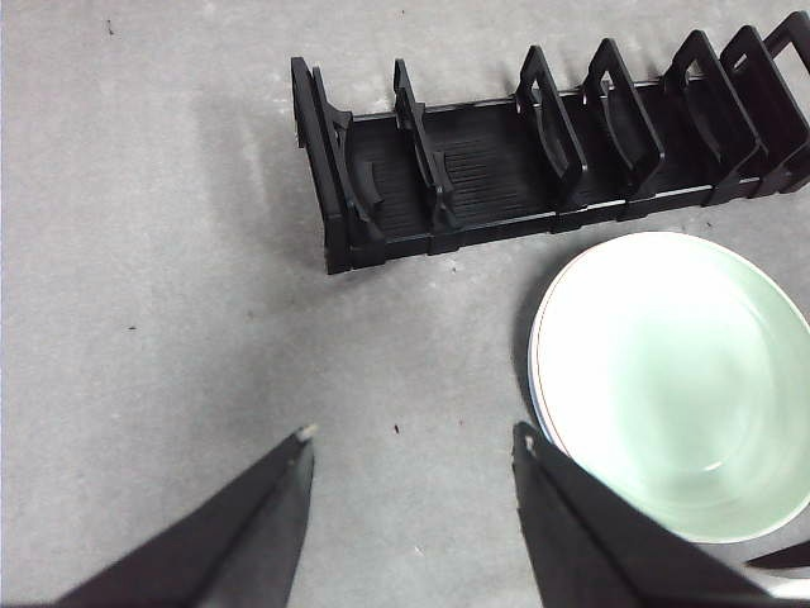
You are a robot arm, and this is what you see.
[request] Give the horizontal offset in the image from the fingertips to the green plate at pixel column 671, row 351. Reply in plain English.
[reply] About 18.6 cm right.
[request] Along the approach axis only, how far from the fingertips to the green plate? Reply in plain English.
[reply] I'd say 27.7 cm.
[request] Sideways move to line up with the black rack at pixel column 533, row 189, please. Reply in plain English.
[reply] 9.0 cm right, roughly.
